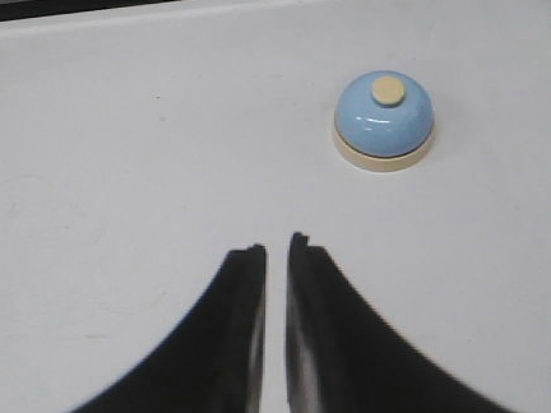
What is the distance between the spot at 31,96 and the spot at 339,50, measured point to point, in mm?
221
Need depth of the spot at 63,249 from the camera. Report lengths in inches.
14.8
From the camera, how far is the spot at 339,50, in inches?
17.2
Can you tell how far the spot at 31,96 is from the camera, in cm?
43.8
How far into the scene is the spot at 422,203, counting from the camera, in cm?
37.1
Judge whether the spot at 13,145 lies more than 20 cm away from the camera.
Yes.
